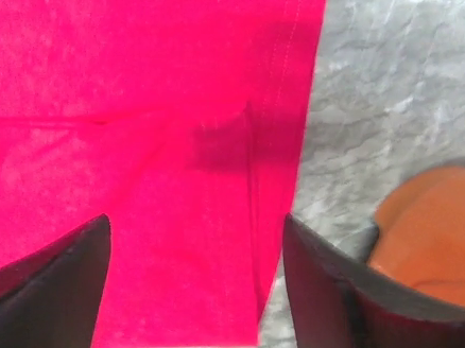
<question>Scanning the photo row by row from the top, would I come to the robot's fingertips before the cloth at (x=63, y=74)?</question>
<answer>no</answer>
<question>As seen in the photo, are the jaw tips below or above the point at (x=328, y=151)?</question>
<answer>below</answer>
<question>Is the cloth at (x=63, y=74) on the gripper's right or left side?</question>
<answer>left</answer>
